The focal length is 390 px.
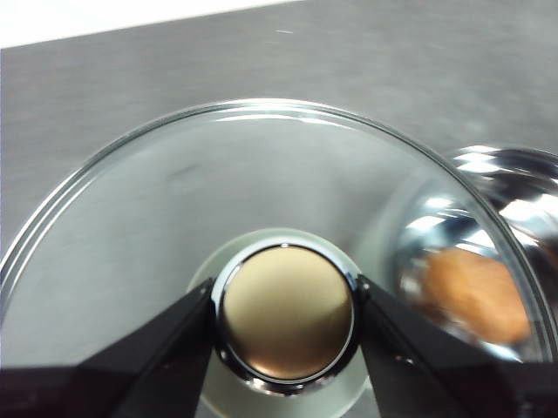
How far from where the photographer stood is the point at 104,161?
0.551 ft

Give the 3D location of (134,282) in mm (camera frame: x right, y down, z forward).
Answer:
(-152, 74, 401)

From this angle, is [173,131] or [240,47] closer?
[173,131]

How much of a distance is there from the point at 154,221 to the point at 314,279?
35.7 centimetres

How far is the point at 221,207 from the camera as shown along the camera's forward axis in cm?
44.6

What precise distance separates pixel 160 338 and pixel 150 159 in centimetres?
39.9

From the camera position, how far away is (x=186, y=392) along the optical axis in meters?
0.095

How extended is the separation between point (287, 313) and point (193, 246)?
0.334m

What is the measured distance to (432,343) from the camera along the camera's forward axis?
0.087m

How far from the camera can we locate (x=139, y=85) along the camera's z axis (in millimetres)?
509

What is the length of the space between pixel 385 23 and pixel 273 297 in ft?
1.946

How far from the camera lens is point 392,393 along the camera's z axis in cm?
9.2

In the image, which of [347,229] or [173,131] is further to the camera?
[347,229]

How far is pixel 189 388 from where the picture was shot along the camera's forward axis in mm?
97

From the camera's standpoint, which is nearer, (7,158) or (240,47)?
(7,158)

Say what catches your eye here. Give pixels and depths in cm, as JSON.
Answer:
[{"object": "potato", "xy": [475, 294], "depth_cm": 31.3}]

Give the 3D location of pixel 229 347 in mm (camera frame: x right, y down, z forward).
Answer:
(-15, 36, 104)

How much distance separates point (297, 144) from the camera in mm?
484
